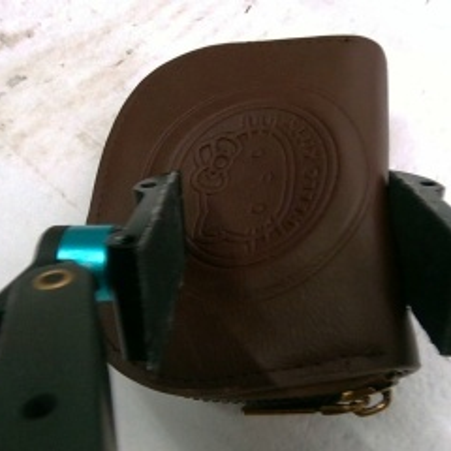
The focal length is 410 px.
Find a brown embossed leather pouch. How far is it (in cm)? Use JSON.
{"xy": [256, 117], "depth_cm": 11.0}
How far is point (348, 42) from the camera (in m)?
0.121
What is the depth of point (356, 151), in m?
0.099
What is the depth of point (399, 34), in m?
0.172
